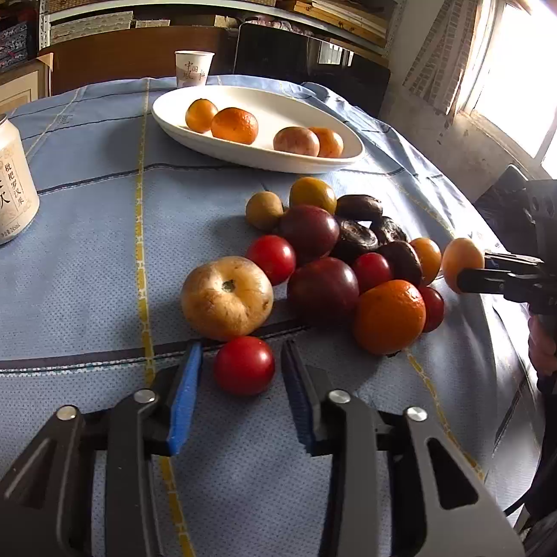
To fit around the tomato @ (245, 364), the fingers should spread 3 centimeters.
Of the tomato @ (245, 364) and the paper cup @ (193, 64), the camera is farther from the paper cup.
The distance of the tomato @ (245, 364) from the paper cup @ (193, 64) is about 49 centimeters.
